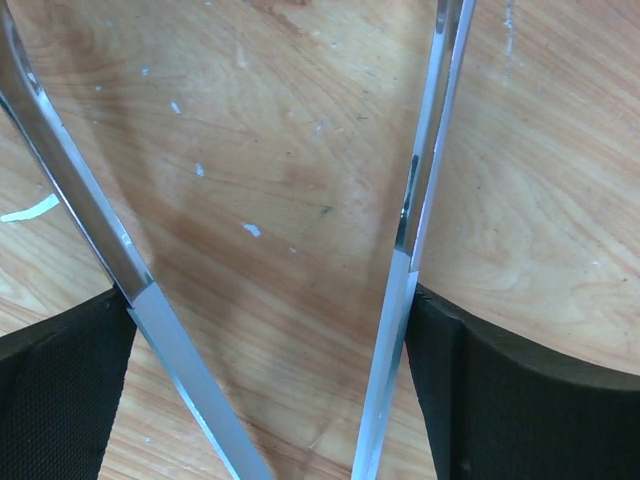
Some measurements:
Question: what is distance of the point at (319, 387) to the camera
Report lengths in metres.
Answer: about 0.164 metres

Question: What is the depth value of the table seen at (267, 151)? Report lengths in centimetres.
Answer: about 13.9 centimetres

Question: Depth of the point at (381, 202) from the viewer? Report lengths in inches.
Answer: about 5.8 inches

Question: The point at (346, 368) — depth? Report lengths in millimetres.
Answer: about 163 millimetres

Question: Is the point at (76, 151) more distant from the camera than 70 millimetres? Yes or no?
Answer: yes

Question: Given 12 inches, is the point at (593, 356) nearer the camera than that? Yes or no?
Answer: yes

